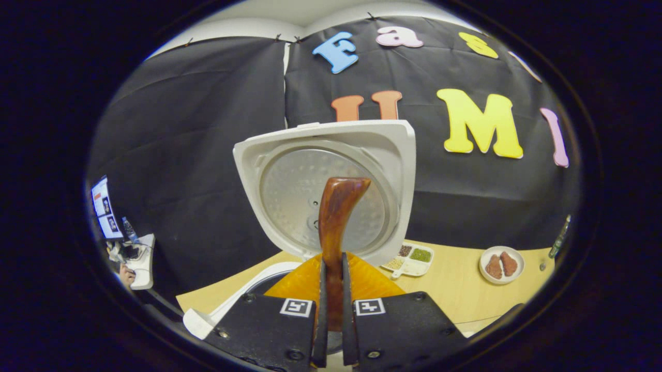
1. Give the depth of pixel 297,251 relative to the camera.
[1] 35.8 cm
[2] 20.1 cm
[2]
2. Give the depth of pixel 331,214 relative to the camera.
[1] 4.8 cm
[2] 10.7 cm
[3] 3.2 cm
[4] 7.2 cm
[2]
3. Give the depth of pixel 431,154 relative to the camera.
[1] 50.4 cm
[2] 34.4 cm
[1]
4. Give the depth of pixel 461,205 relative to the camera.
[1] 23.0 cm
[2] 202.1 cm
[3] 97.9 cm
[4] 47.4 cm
[4]
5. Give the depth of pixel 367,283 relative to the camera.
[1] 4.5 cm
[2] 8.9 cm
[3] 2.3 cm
[2]
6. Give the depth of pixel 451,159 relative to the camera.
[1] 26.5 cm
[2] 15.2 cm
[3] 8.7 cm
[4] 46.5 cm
[4]
